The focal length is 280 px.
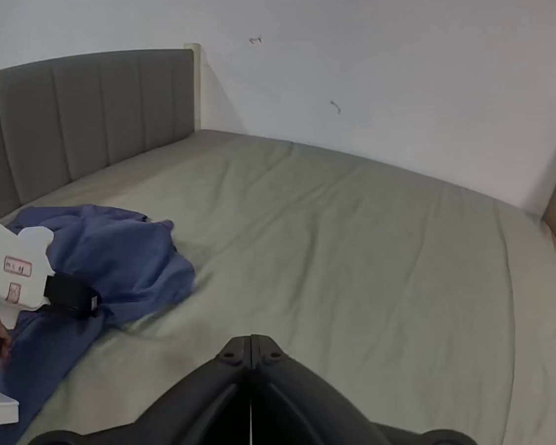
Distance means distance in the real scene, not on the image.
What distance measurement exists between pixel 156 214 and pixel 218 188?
174mm

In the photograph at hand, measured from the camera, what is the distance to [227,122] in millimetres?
1133

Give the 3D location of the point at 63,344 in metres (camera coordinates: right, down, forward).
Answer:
(-0.258, 0.152, 0.252)

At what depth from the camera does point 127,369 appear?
0.25 meters

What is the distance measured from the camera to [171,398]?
6.5 cm

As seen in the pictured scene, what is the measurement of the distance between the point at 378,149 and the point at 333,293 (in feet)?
2.41

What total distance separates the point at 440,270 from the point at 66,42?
2.21 m

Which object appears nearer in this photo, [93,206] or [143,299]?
[143,299]

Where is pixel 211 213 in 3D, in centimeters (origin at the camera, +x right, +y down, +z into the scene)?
(-13.4, -1.8, 55.2)

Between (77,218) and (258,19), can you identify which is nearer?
(77,218)

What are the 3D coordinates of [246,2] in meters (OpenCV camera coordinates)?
(-0.096, -0.838, 0.852)

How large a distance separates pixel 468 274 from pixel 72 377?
64.7 cm

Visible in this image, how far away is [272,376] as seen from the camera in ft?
0.26

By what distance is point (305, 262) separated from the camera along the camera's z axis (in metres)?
0.45

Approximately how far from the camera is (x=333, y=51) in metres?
0.85

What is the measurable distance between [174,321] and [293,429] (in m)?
0.30

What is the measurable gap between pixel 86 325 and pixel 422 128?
1.05 meters

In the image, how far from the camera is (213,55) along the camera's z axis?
1004 mm

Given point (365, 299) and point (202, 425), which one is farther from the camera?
point (365, 299)

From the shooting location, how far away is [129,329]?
0.30 metres

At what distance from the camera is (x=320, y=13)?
799mm

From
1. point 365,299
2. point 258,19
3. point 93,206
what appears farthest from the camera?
point 258,19

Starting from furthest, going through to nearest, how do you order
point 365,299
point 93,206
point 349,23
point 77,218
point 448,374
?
point 349,23 > point 93,206 > point 77,218 > point 365,299 > point 448,374
